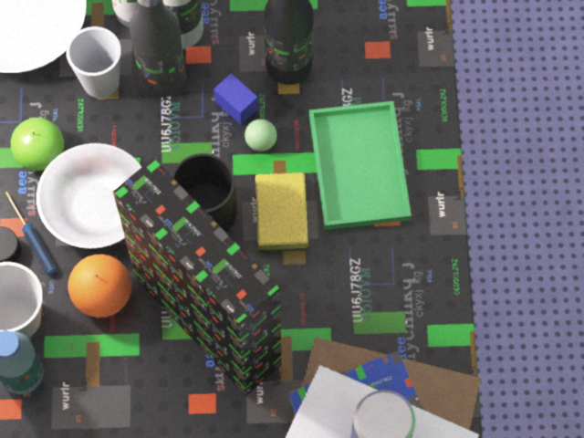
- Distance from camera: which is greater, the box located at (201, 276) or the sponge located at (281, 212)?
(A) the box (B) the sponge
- B
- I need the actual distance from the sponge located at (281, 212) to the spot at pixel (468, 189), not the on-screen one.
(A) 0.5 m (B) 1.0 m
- B
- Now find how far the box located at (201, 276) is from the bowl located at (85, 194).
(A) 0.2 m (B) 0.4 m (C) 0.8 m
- B
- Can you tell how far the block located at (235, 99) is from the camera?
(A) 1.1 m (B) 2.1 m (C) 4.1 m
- B
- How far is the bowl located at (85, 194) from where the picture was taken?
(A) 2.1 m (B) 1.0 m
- A
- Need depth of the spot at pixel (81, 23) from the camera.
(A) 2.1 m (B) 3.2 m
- A
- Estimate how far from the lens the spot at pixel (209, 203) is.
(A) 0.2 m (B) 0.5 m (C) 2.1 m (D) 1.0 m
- C
